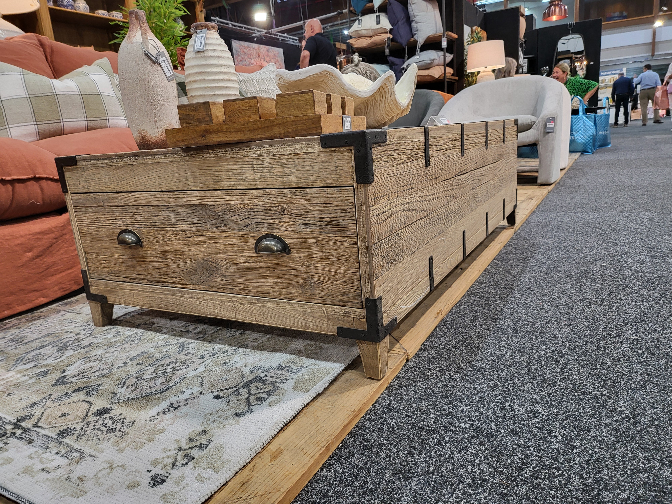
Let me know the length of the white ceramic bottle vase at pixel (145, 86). Physically, the white ceramic bottle vase at pixel (145, 86) is about 0.38 m in length.
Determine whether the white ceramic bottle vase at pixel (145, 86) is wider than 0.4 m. No
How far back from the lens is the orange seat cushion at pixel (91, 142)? Measured from the camera, the orange seat cushion at pixel (91, 142) is 2.10 m away.
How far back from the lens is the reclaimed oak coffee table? The depth of the reclaimed oak coffee table is 1.36 m.
